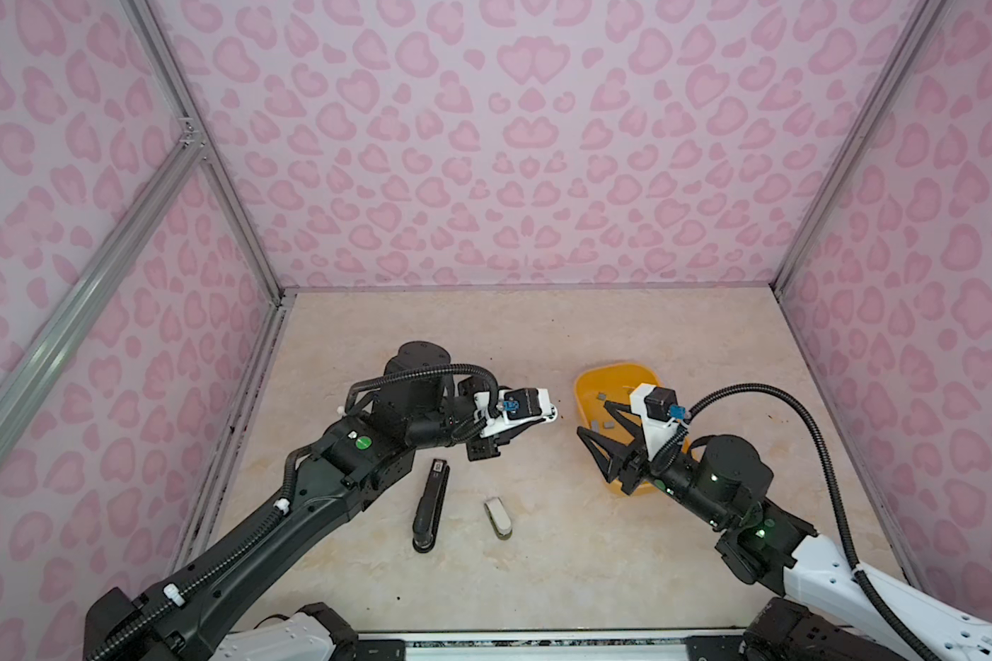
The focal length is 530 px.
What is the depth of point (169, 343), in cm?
90.7
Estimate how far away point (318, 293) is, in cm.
124.1
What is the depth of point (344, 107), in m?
0.946
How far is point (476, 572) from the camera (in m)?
0.835
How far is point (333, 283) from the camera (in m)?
1.264
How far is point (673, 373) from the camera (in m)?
1.087
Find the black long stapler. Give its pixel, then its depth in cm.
(430, 503), 86.8 cm
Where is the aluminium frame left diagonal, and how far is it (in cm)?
(191, 148), 91.5 cm
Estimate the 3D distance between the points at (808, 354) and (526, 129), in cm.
78.4
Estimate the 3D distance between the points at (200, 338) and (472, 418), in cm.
66.4
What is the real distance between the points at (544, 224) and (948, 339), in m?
0.725
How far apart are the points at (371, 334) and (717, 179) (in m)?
0.792
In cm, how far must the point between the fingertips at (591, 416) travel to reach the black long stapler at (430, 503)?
32.0
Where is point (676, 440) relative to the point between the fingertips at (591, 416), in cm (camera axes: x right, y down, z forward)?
7.6, 0.7, -12.5
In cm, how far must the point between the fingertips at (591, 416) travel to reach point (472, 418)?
20.0
